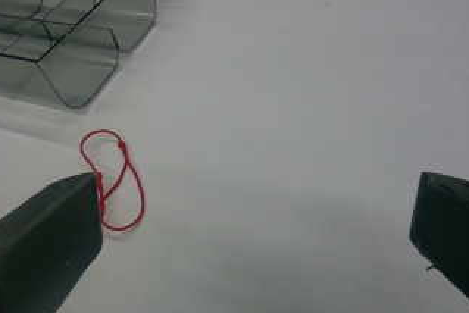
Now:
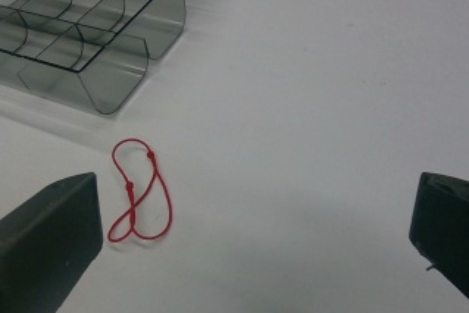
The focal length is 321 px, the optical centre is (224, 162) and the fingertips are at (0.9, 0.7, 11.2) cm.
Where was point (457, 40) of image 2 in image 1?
[438, 17]
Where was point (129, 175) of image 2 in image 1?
[98, 166]
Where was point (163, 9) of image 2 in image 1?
[131, 0]
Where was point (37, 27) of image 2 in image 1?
[5, 29]
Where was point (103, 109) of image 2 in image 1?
[72, 103]
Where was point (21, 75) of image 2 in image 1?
out of view
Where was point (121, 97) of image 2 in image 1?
[91, 91]
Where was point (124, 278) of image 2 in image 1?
[93, 273]
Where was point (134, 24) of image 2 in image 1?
[100, 16]
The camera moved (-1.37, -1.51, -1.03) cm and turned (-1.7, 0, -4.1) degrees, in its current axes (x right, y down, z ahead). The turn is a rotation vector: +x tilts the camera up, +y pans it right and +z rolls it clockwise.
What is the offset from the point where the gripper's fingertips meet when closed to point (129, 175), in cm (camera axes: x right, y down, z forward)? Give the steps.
Match in image 1: (98, 166)
Lens distortion: small
With the camera's turn undone = (98, 166) rotated by (1.7, 0, 4.1) degrees = (98, 147)
Disparity in x = 98 - 129 = -31 px
Pixels from centre = 98 - 224 = -126 px
Depth = (focal length · move right - pixels from centre · move ahead) / disparity = (321 · (-1.37) - (-126) · (-1.03)) / (-31) = (-439.77 - 129.78) / (-31) = -569.55 / (-31) = 18.4 cm
Right of the camera = (x - centre x) · depth / focal length = (129 - 224) · 18.4 / 321 = -5.4 cm
Down from the camera = (y - centre y) · depth / focal length = (175 - 162) · 18.4 / 321 = 0.7 cm
From the fingertips = (right, down, depth) - fingertips = (-5.4, 0.7, 18.4) - (0.9, 0.7, 11.2) = (-6.3, 0.0, 7.2) cm
Would the fingertips close on that exact spot? no
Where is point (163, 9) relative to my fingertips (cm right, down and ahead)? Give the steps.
Match in image 1: (131, 0)
Lens distortion: small
With the camera's turn undone = (131, 0) rotated by (1.7, 0, 4.1) degrees = (142, -19)
Disparity in y = -19 - 9 = -28 px
Pixels from centre = -19 - 162 = -181 px
Depth = (focal length · move down - pixels from centre · move ahead) / disparity = (321 · (-1.51) - (-181) · (-1.03)) / (-28) = (-484.71 - 186.43) / (-28) = -671.14 / (-28) = 24.0 cm
Right of the camera = (x - centre x) · depth / focal length = (163 - 224) · 24.0 / 321 = -4.6 cm
Down from the camera = (y - centre y) · depth / focal length = (9 - 162) · 24.0 / 321 = -11.4 cm
From the fingertips = (right, down, depth) - fingertips = (-4.6, -11.4, 24.0) - (0.9, 0.7, 11.2) = (-5.5, -12.1, 12.8) cm
Would the fingertips close on that exact spot? no
